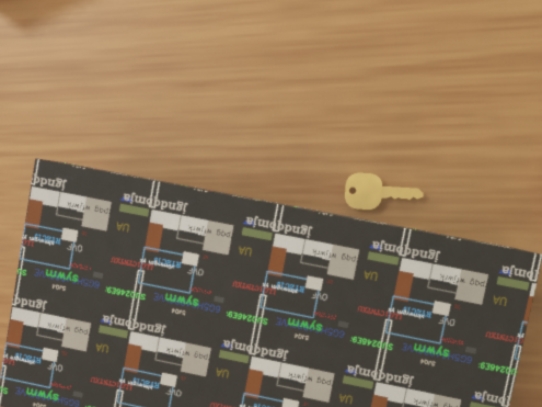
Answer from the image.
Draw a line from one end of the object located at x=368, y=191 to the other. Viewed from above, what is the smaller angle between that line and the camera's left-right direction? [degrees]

4 deg

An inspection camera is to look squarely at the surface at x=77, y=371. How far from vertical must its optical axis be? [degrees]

8 deg

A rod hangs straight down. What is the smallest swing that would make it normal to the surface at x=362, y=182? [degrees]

0 deg

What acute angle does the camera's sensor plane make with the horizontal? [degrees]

10 deg

